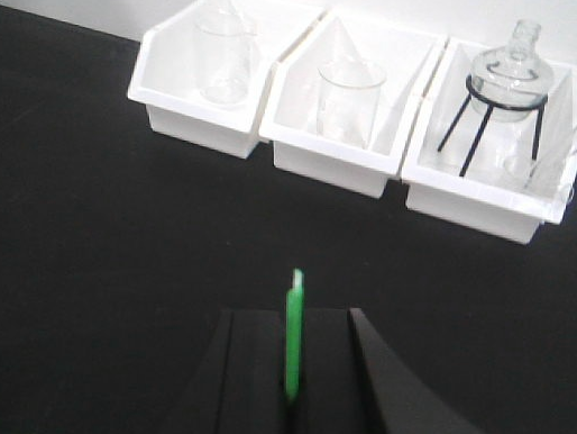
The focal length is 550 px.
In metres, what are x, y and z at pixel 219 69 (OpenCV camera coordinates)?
(-0.093, -0.199, 0.743)

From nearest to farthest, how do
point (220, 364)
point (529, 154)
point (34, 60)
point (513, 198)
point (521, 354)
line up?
1. point (220, 364)
2. point (521, 354)
3. point (513, 198)
4. point (529, 154)
5. point (34, 60)

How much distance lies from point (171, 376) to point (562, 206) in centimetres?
38.0

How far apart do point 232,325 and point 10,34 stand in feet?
2.898

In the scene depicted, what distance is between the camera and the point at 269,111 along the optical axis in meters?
0.587

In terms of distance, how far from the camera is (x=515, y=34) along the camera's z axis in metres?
0.529

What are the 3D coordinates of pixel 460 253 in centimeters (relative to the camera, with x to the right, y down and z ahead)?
(17.2, 3.6, 55.7)

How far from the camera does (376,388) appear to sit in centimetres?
8.7

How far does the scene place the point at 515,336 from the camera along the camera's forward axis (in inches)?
19.04

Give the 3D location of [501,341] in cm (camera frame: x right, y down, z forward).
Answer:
(18.1, 10.6, 47.9)

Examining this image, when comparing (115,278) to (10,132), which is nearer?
(115,278)

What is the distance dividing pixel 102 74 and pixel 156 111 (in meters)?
0.178

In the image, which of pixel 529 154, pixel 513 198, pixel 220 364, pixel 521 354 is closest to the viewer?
pixel 220 364

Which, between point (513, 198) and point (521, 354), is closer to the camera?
point (521, 354)

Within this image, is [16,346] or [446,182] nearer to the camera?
[16,346]

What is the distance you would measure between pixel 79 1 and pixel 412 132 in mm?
590

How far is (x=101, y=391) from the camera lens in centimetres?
41.5

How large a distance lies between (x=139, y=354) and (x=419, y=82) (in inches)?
15.30

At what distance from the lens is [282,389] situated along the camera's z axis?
95mm

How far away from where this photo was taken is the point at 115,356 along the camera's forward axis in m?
0.437

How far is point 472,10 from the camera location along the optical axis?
2.169 feet

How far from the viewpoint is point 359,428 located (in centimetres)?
8.7

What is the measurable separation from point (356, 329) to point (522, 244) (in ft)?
1.708
